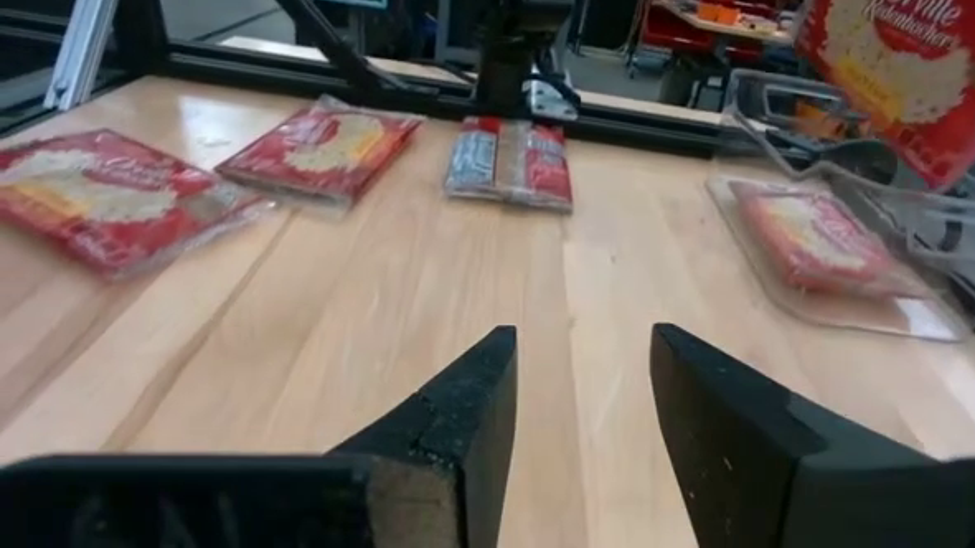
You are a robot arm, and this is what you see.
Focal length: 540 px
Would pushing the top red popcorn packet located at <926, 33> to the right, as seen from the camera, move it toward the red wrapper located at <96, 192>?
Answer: No.
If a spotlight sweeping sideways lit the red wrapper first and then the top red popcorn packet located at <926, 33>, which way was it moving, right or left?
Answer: Right.
